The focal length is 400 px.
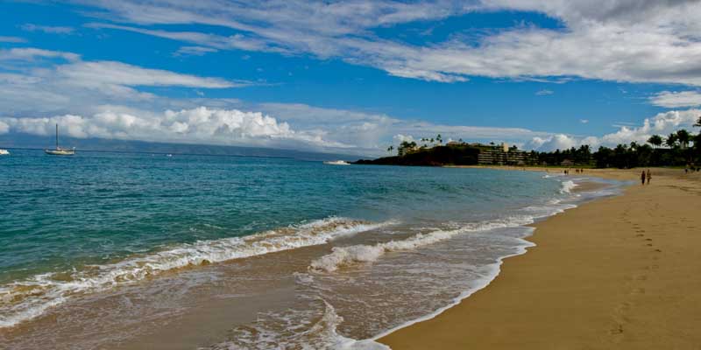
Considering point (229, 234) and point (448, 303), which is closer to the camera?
point (448, 303)

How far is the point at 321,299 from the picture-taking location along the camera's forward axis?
24.4 ft

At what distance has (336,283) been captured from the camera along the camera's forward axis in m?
8.55

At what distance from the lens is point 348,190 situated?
35594mm

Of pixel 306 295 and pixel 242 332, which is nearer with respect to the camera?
pixel 242 332

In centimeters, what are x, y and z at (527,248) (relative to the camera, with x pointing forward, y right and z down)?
(1191, 526, 220)

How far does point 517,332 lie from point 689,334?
1.95 metres

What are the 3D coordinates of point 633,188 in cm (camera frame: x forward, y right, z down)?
(4156, 2926, 141)

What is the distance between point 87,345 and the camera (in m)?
5.49

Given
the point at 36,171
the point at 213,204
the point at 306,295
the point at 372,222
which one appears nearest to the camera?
the point at 306,295

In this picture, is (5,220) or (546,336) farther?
(5,220)

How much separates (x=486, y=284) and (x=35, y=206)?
20.5m

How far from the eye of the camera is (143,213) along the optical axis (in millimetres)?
17891

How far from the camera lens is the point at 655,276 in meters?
7.57

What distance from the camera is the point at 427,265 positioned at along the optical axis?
10078 mm

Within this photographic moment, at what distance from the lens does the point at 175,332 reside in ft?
19.3

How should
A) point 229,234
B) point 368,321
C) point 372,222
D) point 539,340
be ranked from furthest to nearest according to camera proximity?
point 372,222 > point 229,234 > point 368,321 > point 539,340

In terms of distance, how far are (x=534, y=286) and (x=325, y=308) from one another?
4.04m

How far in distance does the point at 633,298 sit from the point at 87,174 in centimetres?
5202

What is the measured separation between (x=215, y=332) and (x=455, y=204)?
2203 cm

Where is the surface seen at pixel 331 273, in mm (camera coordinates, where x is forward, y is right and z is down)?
(9453, -444, 2322)

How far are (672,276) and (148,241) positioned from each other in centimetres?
1323

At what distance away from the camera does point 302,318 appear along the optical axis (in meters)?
6.46
